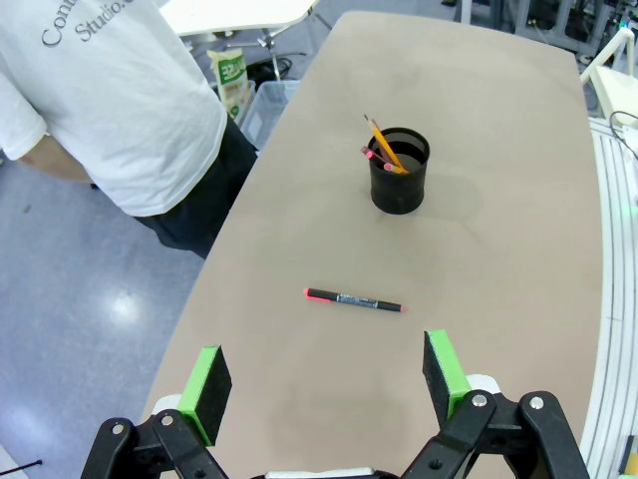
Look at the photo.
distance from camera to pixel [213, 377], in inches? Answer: Close to 4.9 in.
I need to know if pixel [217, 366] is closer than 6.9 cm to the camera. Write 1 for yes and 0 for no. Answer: 0
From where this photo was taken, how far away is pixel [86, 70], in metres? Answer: It's about 0.467 m away.
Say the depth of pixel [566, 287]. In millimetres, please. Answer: The camera is 434 mm from pixel [566, 287].
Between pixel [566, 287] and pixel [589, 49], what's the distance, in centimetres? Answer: Looks like 237.0 cm.
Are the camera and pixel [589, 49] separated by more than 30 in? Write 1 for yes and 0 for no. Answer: 1
